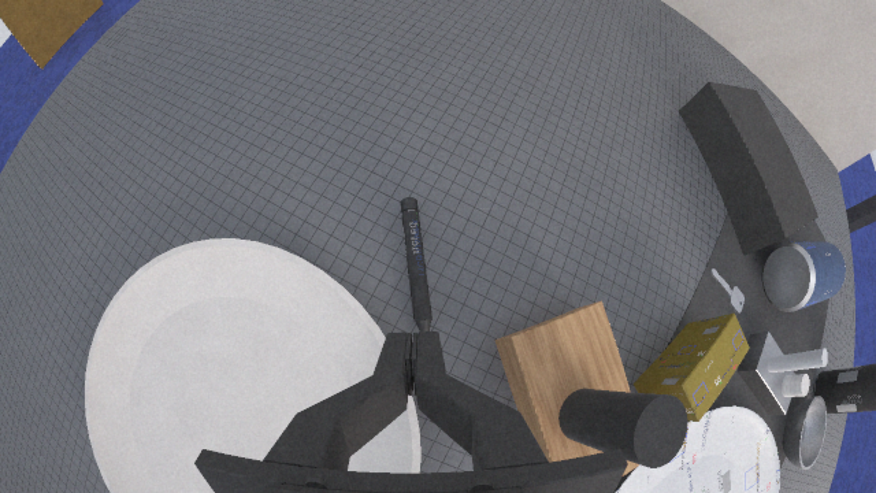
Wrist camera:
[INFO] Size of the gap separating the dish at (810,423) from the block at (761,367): 1.3 inches
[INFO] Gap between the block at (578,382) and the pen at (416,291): 1.6 inches
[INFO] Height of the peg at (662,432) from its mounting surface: 2.6 inches
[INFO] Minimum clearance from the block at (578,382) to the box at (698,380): 0.9 inches
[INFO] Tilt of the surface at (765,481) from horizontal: 22 deg
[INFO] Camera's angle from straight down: 19 deg
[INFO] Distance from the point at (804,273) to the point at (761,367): 3.8 inches
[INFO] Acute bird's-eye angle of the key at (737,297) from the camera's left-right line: 40 deg
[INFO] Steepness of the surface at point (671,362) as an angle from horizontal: 90 deg
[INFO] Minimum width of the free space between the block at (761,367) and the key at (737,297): 1.1 inches
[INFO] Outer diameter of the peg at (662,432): 1.2 inches
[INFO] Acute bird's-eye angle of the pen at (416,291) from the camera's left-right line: 82 deg
